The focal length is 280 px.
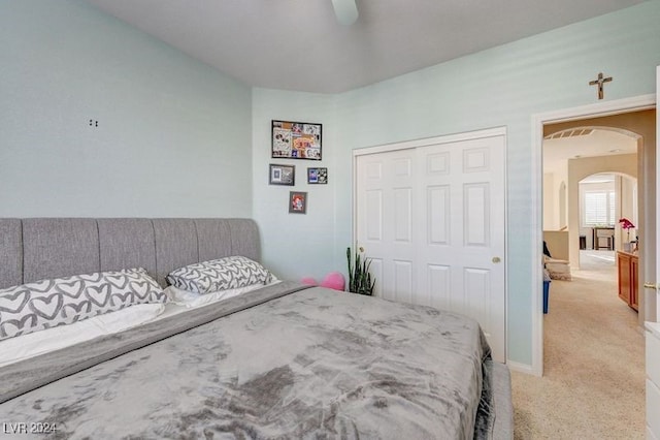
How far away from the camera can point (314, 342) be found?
1.21 meters

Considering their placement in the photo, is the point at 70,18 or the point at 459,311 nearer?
the point at 70,18

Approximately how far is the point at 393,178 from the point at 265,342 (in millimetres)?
2207

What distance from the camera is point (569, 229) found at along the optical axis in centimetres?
647

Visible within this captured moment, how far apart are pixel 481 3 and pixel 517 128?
38.2 inches

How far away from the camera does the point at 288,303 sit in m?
1.76

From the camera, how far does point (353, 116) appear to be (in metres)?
3.14

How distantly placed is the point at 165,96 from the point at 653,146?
4.76 meters

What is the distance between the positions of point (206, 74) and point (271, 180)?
115 centimetres

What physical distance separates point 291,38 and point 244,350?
2283 millimetres

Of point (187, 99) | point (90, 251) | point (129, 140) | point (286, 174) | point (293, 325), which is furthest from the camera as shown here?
point (286, 174)

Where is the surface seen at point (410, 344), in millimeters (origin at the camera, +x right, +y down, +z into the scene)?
(353, 542, 1210)

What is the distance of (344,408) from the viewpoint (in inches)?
31.1

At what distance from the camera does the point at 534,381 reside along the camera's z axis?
2.13 m

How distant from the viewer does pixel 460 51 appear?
2.40 metres

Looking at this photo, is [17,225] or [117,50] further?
[117,50]

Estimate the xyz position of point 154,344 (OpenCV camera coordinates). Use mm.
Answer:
(-760, 537, 1200)

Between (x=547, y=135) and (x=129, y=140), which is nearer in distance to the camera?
(x=129, y=140)

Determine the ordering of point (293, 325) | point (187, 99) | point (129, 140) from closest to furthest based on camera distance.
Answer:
1. point (293, 325)
2. point (129, 140)
3. point (187, 99)

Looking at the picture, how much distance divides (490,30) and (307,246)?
2.54 m

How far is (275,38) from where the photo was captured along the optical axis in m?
2.24

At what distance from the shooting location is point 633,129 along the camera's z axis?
119 inches

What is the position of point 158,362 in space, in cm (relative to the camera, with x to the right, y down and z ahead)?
(-64, 53, 104)
